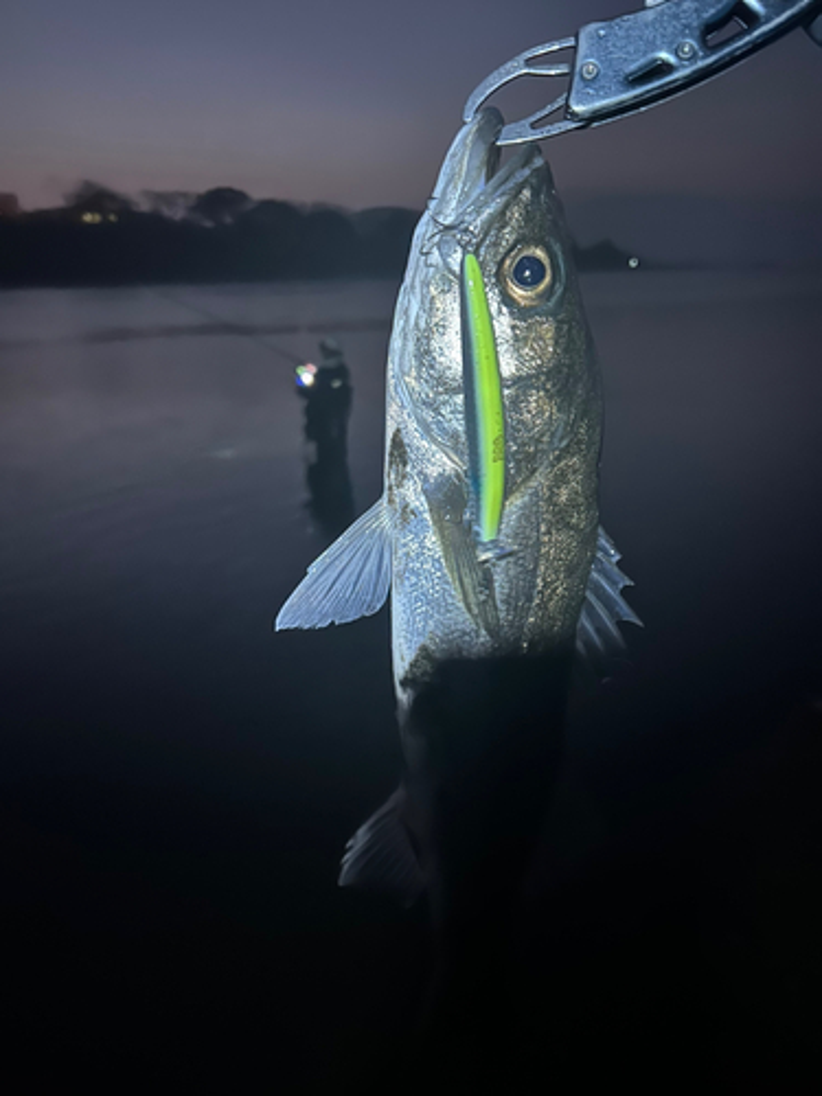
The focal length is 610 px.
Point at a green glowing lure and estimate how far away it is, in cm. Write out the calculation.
Pixel: (483, 411)
Opposite edges: (470, 253), (492, 557)
Size in the image = √((492 - 470)² + (557 - 253)²) = 305 px
True size ≈ 12.5 cm
Depth = focal length × true size / size in the image = 610 × 12.5 / 305 = 25.0 cm
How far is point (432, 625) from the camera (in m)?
0.316
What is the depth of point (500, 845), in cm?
35.7
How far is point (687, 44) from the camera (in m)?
0.210
